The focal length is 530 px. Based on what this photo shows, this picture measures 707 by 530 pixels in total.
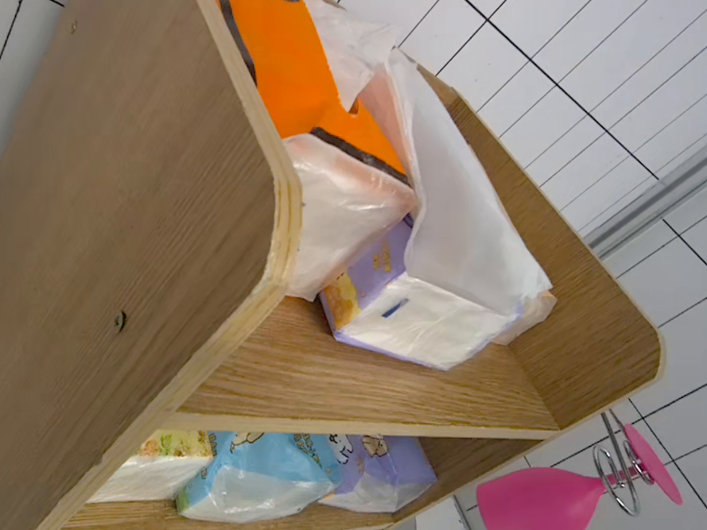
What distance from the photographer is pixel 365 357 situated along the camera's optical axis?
10.80 inches

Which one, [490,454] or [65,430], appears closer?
[65,430]

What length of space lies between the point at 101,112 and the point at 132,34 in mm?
35

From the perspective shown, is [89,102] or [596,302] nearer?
[89,102]

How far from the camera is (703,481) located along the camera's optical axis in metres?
0.767

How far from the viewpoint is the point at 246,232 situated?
138 mm

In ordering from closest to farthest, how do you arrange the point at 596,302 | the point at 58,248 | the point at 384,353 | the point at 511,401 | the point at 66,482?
the point at 66,482 → the point at 58,248 → the point at 384,353 → the point at 511,401 → the point at 596,302

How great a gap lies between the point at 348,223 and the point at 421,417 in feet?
0.352

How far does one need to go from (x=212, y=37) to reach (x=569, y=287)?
1.031ft

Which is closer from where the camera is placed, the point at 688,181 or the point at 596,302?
the point at 596,302

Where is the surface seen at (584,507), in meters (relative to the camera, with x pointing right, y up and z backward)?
(0.218, -0.228, -0.617)

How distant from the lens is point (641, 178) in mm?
811

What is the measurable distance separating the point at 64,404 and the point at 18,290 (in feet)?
0.325

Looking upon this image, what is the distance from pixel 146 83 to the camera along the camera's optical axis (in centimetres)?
19.4

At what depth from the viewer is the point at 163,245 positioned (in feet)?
0.539

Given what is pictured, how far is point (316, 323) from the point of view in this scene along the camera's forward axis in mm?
261

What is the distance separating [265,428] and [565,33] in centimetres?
49.5

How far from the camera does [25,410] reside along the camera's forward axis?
219mm

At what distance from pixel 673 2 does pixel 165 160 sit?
1.895 feet

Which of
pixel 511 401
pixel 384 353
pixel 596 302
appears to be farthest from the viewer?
pixel 596 302

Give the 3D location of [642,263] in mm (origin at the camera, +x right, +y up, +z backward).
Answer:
(371, 3, -848)

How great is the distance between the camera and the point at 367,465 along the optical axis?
383 millimetres

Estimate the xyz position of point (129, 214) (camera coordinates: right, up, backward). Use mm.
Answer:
(-82, 17, -184)
